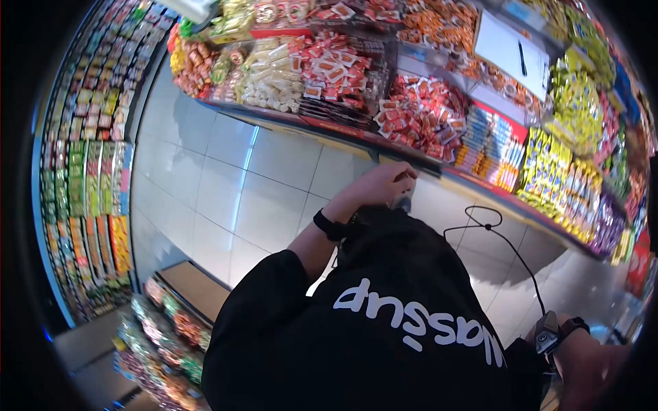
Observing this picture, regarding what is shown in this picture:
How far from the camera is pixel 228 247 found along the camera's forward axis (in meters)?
1.726

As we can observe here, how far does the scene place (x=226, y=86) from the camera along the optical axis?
31.20 inches

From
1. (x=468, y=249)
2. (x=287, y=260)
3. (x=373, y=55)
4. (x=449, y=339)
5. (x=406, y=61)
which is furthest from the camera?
(x=468, y=249)

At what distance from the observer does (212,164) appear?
1.703 metres

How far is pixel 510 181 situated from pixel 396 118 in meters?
0.505

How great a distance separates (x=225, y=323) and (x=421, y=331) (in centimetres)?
24.3

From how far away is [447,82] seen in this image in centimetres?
60.1

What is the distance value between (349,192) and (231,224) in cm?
170.2

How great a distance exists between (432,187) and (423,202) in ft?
0.412

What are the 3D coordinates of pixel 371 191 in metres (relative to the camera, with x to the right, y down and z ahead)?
(0.049, -0.022, 0.361)

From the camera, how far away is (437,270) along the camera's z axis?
0.313 meters

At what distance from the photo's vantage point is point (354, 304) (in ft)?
0.740

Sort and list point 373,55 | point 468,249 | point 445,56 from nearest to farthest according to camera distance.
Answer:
point 445,56, point 373,55, point 468,249

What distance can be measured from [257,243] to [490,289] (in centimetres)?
209.8

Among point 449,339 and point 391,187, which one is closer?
point 449,339

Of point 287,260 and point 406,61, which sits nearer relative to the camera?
point 287,260

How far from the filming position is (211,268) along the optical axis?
179.3cm

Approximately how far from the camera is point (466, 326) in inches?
8.01

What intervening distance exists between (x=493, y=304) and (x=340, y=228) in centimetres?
195.7

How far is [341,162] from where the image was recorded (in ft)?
5.000

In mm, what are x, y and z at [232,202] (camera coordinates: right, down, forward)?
(-979, -13, 1691)

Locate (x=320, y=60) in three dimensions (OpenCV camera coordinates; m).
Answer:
(-0.072, -0.458, 0.559)
